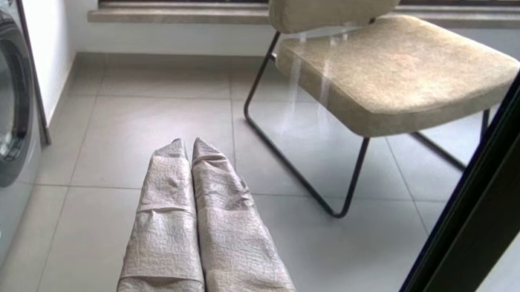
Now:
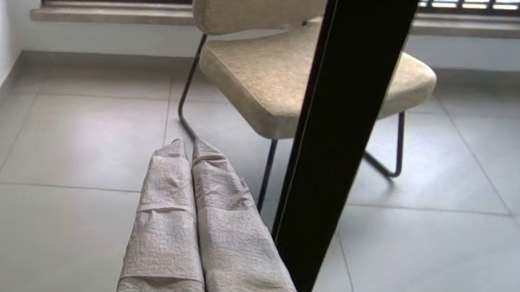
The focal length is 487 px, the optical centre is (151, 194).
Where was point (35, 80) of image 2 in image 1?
[92, 82]
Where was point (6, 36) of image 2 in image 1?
[65, 38]
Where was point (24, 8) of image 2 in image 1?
[82, 10]
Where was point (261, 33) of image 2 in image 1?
[334, 30]
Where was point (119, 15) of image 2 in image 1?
[177, 15]
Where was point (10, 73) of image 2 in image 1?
[68, 75]
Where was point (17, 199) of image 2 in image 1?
[96, 202]
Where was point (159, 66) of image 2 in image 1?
[217, 65]
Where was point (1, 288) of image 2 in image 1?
out of view
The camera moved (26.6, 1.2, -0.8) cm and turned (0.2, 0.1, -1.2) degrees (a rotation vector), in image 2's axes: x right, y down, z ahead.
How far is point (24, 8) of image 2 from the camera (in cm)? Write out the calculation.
In image 1: (82, 10)
Lens distortion: small
With the camera's turn undone = (82, 10) rotated by (-0.2, -0.1, 1.2) degrees = (85, 10)
Parallax in x = 85 - 24 = 61 px
Pixels from centre = 85 - 151 = -66 px
Depth = (focal length * move right - pixels from centre * move ahead) / parallax = (487 * 26.6 - (-66) * (-0.8)) / 61 = (12954.2 - 52.8) / 61 = 12901.4 / 61 = 211.5 cm
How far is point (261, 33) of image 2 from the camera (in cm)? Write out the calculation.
In image 1: (334, 30)
Lens distortion: small
With the camera's turn undone = (334, 30) rotated by (-0.2, -0.1, 1.2) degrees = (336, 36)
Parallax in x = 336 - 261 = 75 px
Pixels from centre = 336 - 151 = 185 px
Depth = (focal length * move right - pixels from centre * move ahead) / parallax = (487 * 26.6 - 185 * (-0.8)) / 75 = (12954.2 - (-148)) / 75 = 13102.2 / 75 = 174.7 cm
